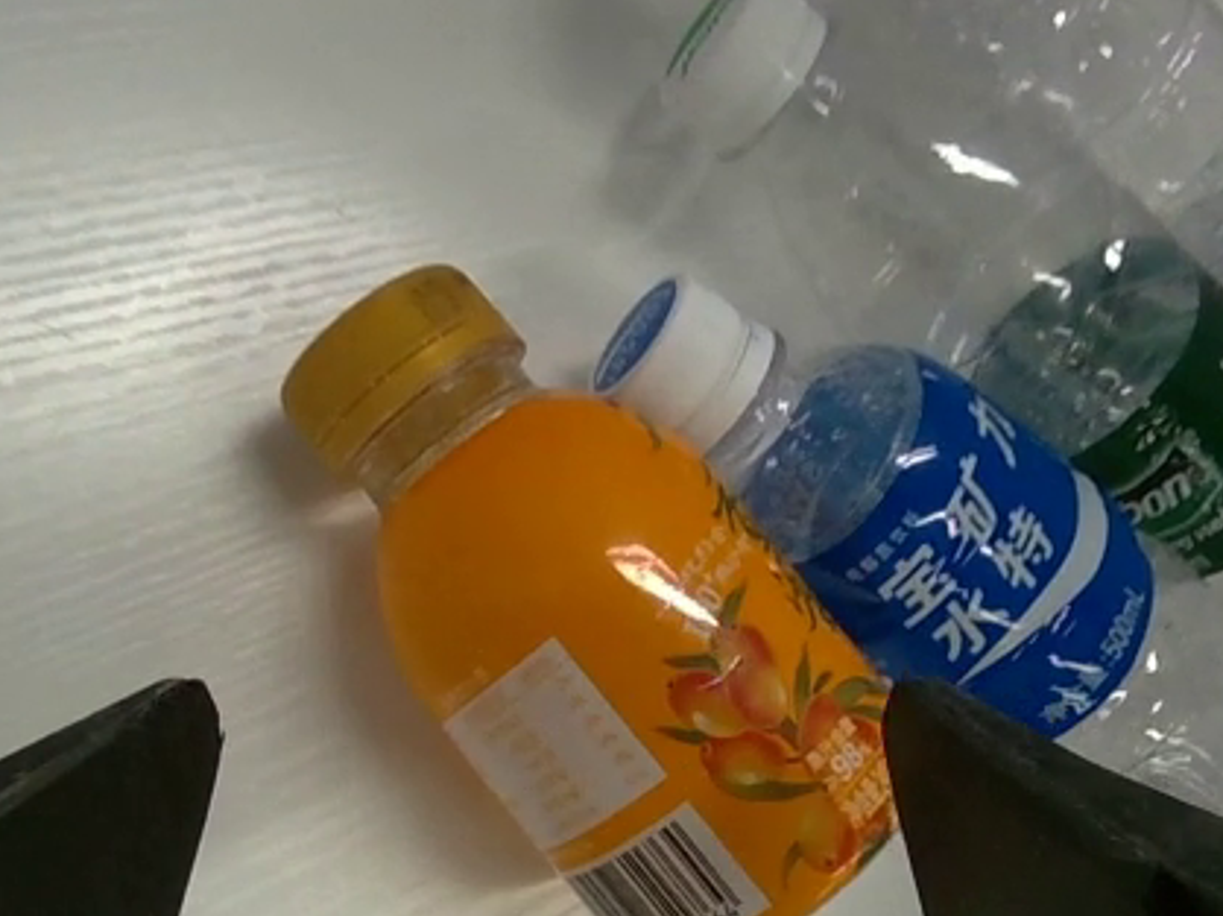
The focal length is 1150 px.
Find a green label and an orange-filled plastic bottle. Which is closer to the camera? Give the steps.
Green label: at (1215, 469), depth ≈ 24.8 cm
Orange-filled plastic bottle: at (624, 659), depth ≈ 16.6 cm
Comparison: 16.6 < 24.8
Closer to the camera: orange-filled plastic bottle
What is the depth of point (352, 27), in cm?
21.9
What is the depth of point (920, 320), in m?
0.25
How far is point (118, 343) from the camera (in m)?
0.19
